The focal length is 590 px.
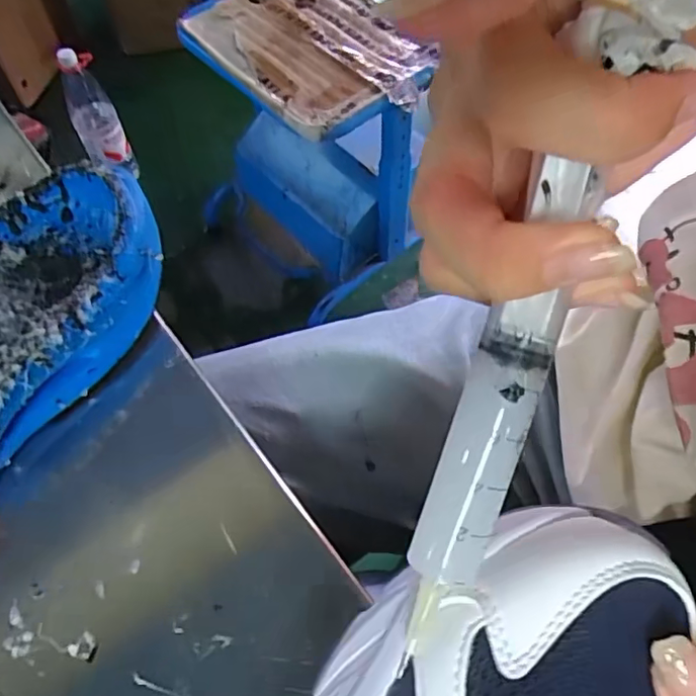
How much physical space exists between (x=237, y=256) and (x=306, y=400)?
36.73 inches

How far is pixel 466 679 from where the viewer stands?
0.136 meters

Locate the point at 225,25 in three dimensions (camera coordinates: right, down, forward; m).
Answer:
(-0.188, -0.493, 0.898)

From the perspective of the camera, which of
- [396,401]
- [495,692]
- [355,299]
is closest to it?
[495,692]

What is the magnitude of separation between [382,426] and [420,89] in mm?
630

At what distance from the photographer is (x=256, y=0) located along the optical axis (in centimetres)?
93.0

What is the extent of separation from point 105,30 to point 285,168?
33.93 inches

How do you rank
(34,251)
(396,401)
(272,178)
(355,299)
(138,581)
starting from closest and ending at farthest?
(138,581) → (34,251) → (396,401) → (272,178) → (355,299)

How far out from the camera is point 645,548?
151 millimetres

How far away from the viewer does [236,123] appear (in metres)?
1.595

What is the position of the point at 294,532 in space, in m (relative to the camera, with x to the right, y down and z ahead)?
(-0.022, 0.076, 0.243)

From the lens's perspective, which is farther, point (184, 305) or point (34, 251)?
point (184, 305)

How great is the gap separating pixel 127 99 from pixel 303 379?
147.5 cm

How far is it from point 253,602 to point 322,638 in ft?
0.098

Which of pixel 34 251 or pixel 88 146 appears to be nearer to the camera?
pixel 34 251

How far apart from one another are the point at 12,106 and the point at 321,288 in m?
0.924

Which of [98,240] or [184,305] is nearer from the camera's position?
[98,240]

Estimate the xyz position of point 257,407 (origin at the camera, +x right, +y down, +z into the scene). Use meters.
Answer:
(-0.054, 0.035, 0.349)

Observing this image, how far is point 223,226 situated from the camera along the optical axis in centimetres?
124.3

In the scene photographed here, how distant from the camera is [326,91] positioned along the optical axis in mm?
813

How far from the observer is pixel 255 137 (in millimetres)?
1144

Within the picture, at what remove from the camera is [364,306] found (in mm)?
1318

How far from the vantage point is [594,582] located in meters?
0.143
